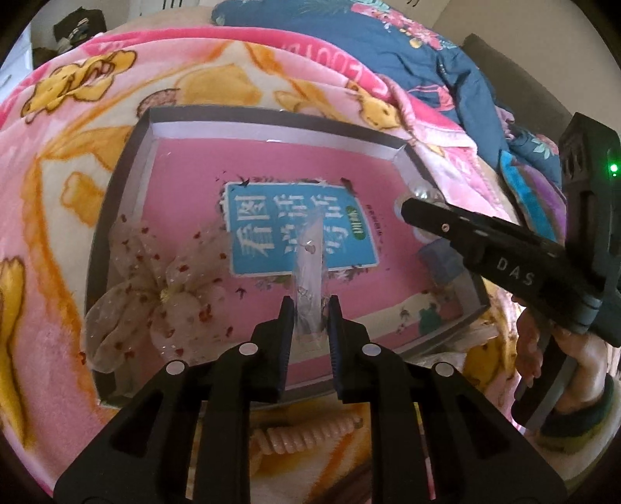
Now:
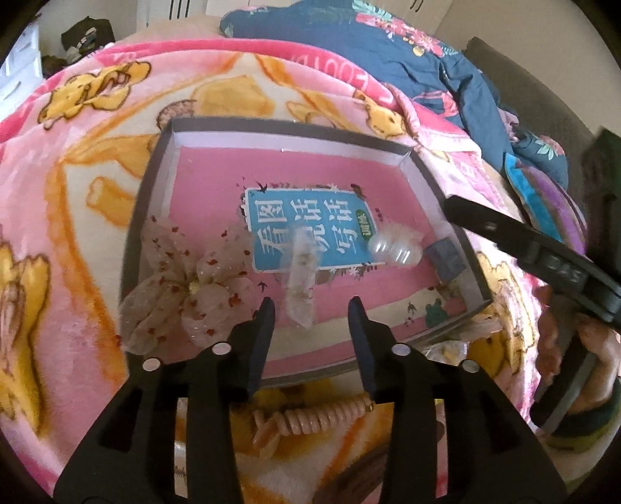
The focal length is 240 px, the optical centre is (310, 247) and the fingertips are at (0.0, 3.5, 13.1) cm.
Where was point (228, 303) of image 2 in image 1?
[199, 317]
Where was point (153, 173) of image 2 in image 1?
[126, 167]
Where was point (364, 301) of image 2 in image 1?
[344, 302]
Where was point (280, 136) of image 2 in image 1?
[265, 126]
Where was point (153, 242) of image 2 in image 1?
[123, 244]
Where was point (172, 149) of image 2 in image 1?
[149, 140]
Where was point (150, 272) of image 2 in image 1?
[118, 278]
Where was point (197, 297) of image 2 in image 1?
[167, 308]
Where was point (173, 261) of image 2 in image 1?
[143, 266]
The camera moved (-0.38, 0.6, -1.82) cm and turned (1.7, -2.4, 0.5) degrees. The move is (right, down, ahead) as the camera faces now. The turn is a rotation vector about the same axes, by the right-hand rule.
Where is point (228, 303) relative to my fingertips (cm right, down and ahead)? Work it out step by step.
In image 1: (199, 317)
Lens distortion: too large to triangulate
Depth ≈ 11.2 cm
Right of the camera ≈ -4.1 cm
Down from the camera ≈ 2.8 cm
Offset = (right, down, depth) − fingertips = (-4.1, 2.8, 11.2) − (0.0, 3.5, 13.1) = (-4.1, -0.7, -1.9) cm
Would the fingertips close on that exact spot? maybe
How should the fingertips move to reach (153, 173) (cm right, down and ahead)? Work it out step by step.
In image 1: (126, 167)
Lens distortion: too large to triangulate
Depth ≈ 15.3 cm
Right of the camera ≈ -12.4 cm
Down from the camera ≈ -5.9 cm
Offset = (right, down, depth) − fingertips = (-12.4, -5.9, 15.3) − (0.0, 3.5, 13.1) = (-12.4, -9.4, 2.2) cm
Would the fingertips close on that exact spot? no
